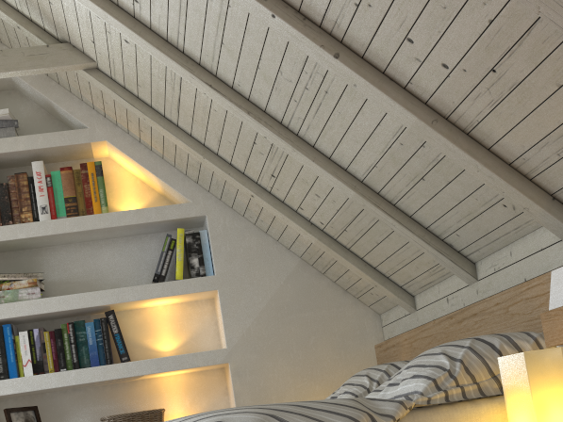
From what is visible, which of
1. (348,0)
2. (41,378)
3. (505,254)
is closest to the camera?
(348,0)

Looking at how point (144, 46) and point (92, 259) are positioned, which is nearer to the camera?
point (144, 46)

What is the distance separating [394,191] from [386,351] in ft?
3.05

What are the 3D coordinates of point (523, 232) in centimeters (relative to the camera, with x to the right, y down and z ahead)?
(64, 6, 228)

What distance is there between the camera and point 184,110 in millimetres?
3058

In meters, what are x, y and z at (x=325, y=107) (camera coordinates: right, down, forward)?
(0.12, -0.28, 2.39)

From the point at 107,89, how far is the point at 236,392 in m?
1.33

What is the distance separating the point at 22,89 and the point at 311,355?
5.78 feet

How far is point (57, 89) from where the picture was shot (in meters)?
3.71

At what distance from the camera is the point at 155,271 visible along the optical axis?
3.76 metres

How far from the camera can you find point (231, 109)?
2.68m

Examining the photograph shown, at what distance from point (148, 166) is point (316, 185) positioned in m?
1.06

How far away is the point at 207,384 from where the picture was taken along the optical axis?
3.66 m

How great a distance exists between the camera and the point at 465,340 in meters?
2.01

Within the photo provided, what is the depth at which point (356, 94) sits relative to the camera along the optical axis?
223 centimetres

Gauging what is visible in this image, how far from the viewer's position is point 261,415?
167 centimetres

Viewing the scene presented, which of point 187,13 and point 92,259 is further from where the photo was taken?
point 92,259

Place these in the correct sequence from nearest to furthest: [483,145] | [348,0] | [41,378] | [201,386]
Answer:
[348,0] < [483,145] < [41,378] < [201,386]

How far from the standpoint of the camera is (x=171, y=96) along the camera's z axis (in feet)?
9.92

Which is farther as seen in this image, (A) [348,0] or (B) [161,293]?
(B) [161,293]

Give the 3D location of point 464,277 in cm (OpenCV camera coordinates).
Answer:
(57, 21, 265)

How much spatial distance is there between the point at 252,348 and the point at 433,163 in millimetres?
1531

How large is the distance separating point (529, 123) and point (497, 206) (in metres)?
0.41
